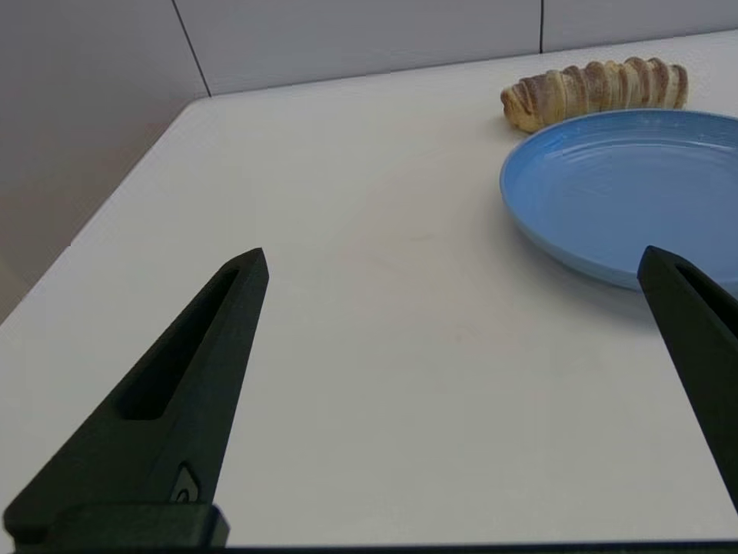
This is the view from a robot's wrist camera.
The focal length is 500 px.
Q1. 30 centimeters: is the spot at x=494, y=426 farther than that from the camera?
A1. No

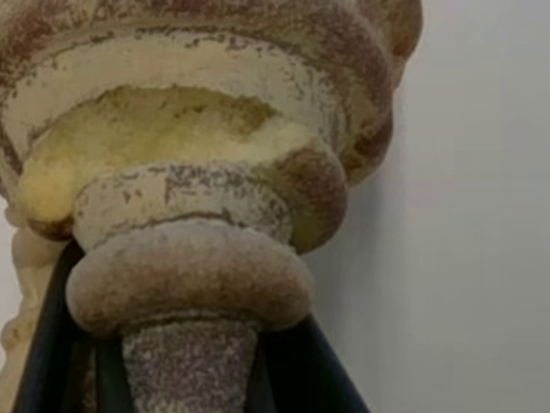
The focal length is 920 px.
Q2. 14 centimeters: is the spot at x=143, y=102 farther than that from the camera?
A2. No

